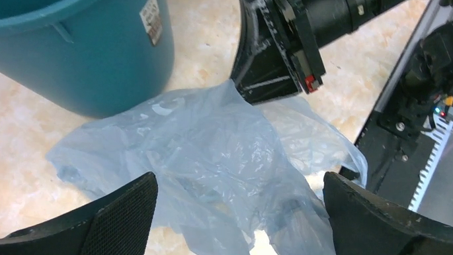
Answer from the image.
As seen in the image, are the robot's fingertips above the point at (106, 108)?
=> no
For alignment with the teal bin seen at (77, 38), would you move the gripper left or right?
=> left
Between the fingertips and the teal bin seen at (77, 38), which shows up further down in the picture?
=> the fingertips
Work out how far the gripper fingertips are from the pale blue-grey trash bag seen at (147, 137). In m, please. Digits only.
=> 0.267
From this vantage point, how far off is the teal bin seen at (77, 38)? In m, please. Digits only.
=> 0.234
